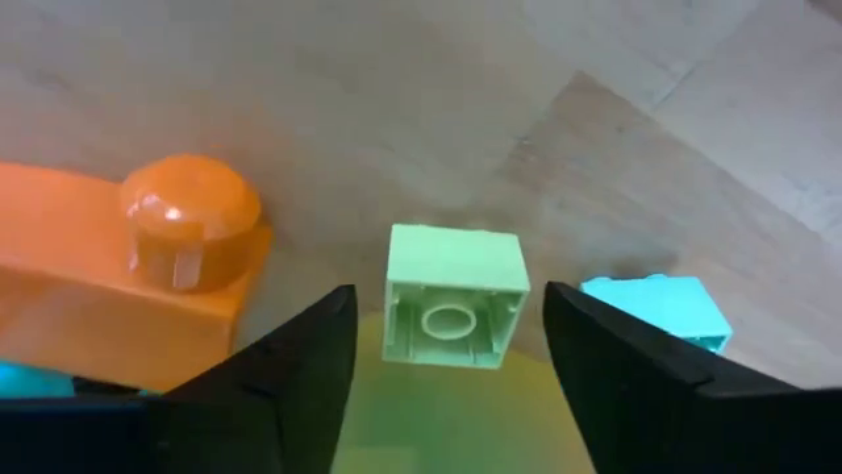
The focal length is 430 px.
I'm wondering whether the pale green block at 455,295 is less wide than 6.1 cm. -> Yes
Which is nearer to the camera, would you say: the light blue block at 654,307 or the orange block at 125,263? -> orange block
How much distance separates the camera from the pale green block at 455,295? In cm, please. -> 10.1
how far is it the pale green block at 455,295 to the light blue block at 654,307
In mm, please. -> 53
